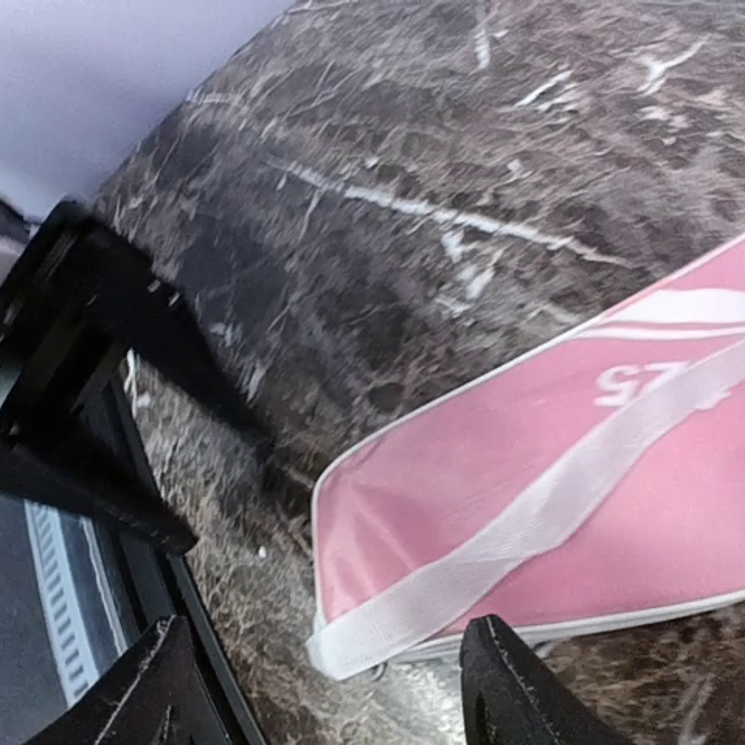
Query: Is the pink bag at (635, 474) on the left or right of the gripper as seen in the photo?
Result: The pink bag at (635, 474) lies to the gripper's right.
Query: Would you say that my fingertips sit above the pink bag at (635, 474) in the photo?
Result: No.
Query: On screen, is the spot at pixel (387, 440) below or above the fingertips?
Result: The spot at pixel (387, 440) appears above the fingertips in the photo.
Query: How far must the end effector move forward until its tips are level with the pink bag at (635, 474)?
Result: The forward offset of the pink bag at (635, 474) from the gripper's fingertips along the approach axis is 57 millimetres.
